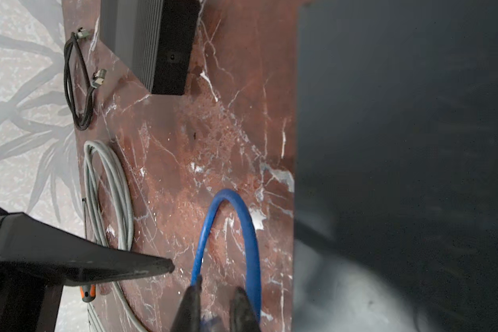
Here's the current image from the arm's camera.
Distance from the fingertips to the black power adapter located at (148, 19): 0.17 metres.
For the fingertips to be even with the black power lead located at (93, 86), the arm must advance 0.29 metres.
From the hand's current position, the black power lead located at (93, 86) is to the left.
